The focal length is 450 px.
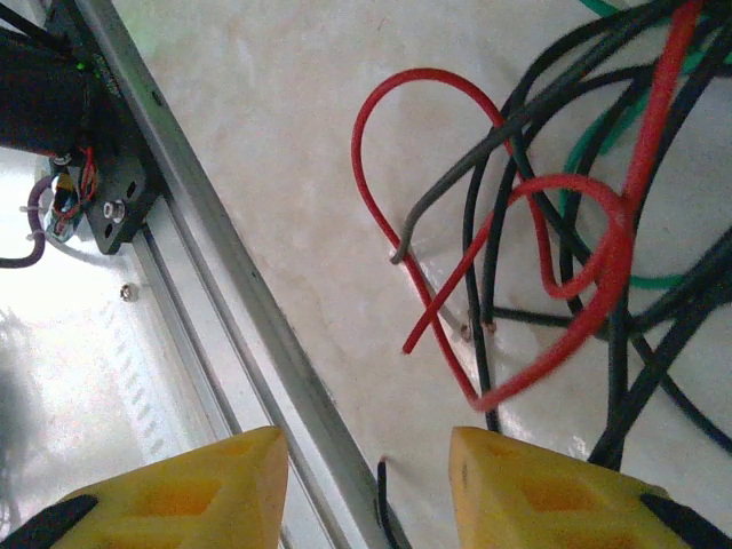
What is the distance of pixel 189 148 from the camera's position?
9.43 inches

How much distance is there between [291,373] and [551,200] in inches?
4.88

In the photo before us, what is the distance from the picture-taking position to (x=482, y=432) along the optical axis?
0.086m

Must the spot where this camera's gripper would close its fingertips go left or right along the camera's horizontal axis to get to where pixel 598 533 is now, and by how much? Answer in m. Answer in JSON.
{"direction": "right", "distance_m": 0.030}

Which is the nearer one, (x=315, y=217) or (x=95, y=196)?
(x=315, y=217)

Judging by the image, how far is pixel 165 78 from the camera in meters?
0.251

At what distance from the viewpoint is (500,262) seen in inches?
5.55

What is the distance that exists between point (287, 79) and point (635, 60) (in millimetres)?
134

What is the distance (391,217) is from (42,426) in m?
0.346

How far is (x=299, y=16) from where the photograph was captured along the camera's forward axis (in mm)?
192

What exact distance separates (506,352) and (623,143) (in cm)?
6.8

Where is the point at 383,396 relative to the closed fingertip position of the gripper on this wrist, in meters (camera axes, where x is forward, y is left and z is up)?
(0.072, -0.006, -0.008)

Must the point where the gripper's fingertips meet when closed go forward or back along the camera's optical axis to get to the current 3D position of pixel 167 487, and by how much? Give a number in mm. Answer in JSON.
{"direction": "back", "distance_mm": 24}

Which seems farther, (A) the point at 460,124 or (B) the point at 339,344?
(B) the point at 339,344

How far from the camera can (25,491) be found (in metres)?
0.364

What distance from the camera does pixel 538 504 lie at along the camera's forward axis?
0.239 feet

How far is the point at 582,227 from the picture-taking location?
0.128 m

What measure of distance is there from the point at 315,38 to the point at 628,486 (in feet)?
0.616

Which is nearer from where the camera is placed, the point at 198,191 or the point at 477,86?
the point at 477,86

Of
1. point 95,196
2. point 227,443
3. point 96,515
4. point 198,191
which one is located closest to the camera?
point 96,515

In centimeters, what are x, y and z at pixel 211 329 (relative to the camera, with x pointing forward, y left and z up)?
(22.4, 7.7, -2.5)

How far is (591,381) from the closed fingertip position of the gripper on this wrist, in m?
0.071

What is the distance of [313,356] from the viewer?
0.186 metres

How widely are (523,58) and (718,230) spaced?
0.073 meters

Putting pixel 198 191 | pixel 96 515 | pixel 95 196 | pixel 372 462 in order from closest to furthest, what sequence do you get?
pixel 96 515
pixel 372 462
pixel 198 191
pixel 95 196

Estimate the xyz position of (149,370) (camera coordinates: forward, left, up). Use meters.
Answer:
(0.255, 0.124, -0.052)

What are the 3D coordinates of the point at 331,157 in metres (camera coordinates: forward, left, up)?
(0.181, 0.014, 0.049)
